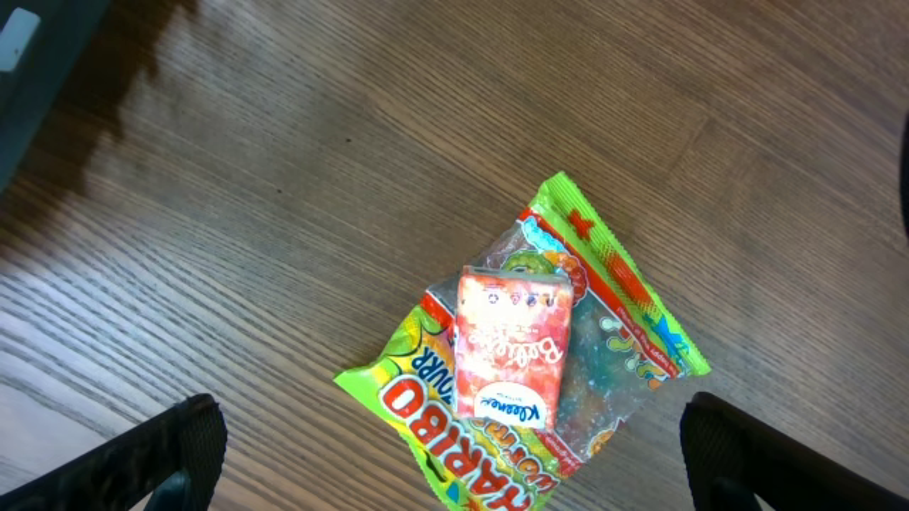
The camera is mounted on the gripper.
Is the Haribo bag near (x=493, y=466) at a distance of less than 9 inches from the tips of the gripper fingers? Format: JSON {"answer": true}
